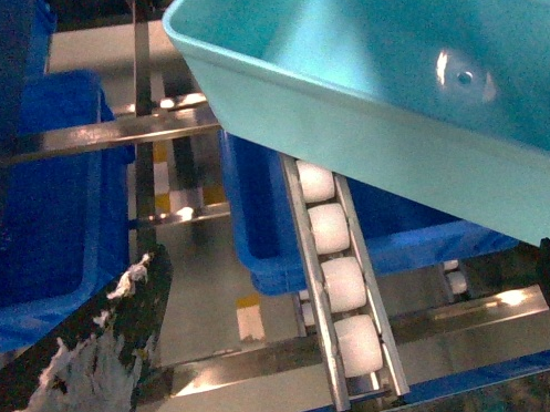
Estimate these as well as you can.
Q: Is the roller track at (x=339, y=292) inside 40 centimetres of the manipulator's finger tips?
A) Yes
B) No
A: A) Yes
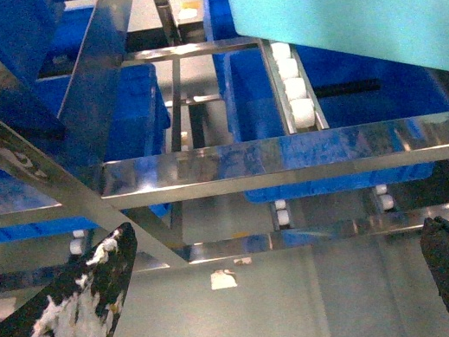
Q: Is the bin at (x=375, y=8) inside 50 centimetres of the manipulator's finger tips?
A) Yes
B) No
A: A) Yes
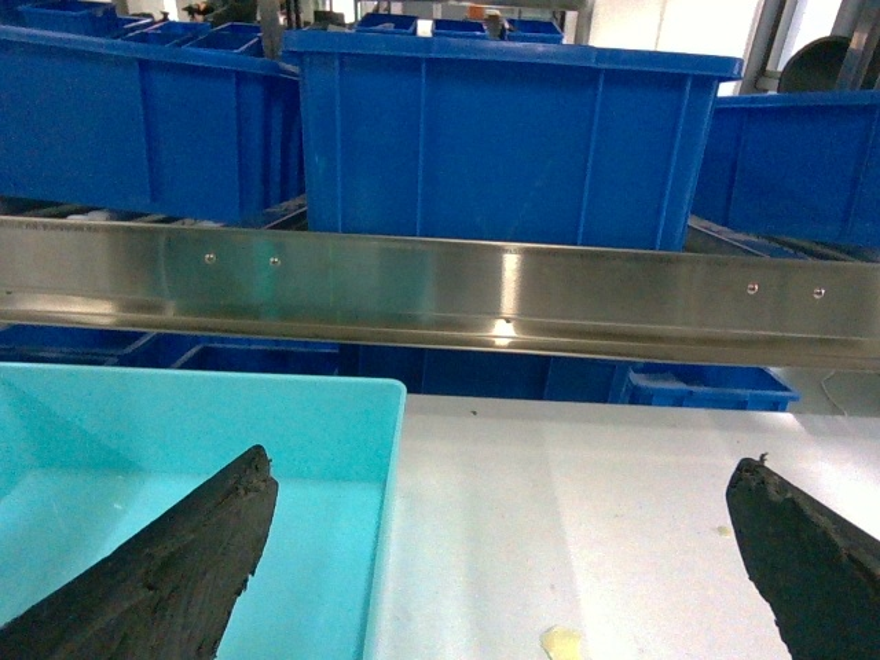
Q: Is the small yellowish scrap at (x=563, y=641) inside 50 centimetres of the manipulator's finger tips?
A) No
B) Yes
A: B) Yes
